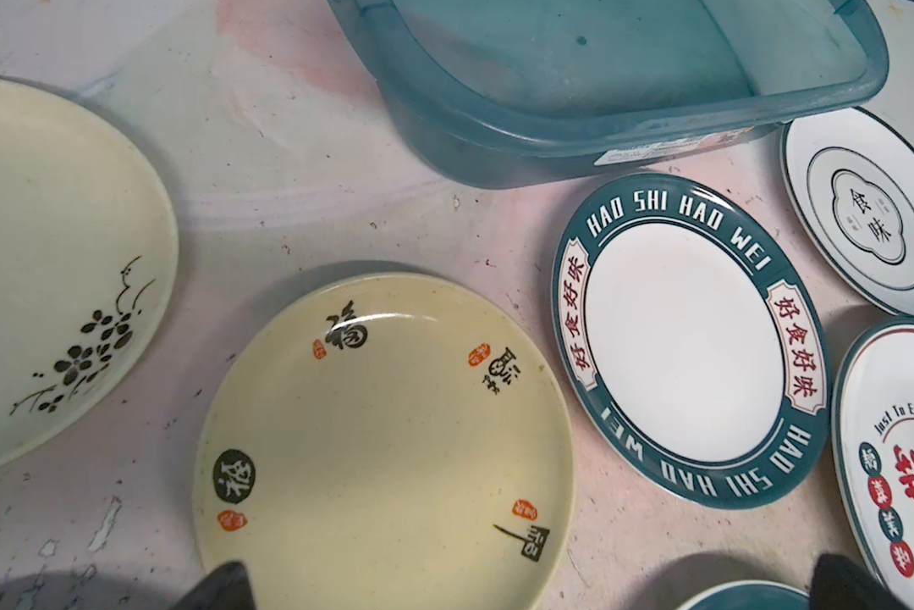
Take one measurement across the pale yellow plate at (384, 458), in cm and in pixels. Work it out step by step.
Actual size ≈ 15.0 cm
Opposite edges: (194, 483), (573, 483)
Size in pixels = 573 - 194 = 379 px
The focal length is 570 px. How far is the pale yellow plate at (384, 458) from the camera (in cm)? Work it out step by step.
Distance from the camera = focal length · actual size / size in pixels = 570 · 15.0 / 379 = 22.6 cm
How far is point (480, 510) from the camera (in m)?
0.248
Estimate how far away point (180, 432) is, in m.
0.221
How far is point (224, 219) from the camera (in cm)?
26.0
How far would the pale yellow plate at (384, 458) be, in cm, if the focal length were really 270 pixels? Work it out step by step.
Distance from the camera = focal length · actual size / size in pixels = 270 · 15.0 / 379 = 10.7 cm
